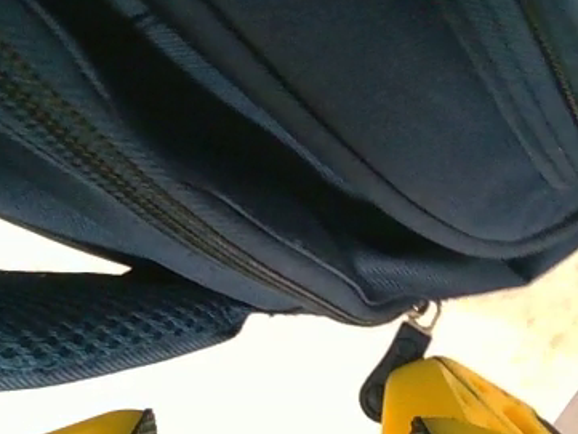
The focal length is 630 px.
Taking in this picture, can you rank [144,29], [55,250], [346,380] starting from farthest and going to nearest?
[346,380] > [55,250] > [144,29]

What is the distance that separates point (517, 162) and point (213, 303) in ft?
0.239

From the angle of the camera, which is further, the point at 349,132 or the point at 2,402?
the point at 2,402

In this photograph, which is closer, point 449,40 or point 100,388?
point 449,40

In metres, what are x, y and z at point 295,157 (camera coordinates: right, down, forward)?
(0.001, -0.010, 0.108)

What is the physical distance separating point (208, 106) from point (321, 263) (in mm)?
39

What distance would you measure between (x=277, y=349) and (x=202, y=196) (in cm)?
20.4

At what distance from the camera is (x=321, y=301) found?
0.419ft

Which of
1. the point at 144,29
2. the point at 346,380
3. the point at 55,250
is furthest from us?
the point at 346,380

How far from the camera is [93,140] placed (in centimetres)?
8.4

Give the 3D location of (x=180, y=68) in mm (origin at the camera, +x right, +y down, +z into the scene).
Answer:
(-15, -21, 89)

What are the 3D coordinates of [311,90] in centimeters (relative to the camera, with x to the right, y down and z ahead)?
(0.3, -1.8, 9.1)

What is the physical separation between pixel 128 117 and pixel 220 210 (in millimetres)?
21

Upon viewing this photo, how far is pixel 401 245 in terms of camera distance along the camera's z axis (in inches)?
5.50

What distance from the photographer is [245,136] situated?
101 millimetres

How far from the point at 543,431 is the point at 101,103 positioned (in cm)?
15.1

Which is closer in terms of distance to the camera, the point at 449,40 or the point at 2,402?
the point at 449,40

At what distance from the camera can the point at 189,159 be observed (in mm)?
93

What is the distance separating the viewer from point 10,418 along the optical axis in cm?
21.0

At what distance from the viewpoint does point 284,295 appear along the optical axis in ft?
0.419

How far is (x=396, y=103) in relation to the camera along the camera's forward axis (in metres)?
0.100

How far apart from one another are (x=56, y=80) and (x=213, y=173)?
28 millimetres

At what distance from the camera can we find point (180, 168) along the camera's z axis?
0.091 meters
